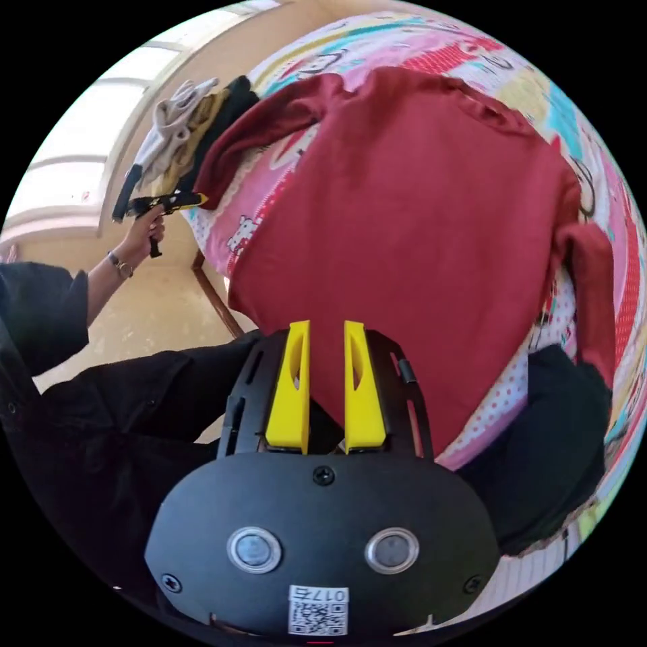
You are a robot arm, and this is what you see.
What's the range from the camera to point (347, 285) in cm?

It's 21.2 cm away.

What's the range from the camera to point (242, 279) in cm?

It's 27.5 cm away.

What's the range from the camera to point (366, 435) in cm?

It's 6.1 cm away.

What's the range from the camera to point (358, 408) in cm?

It's 6.9 cm away.

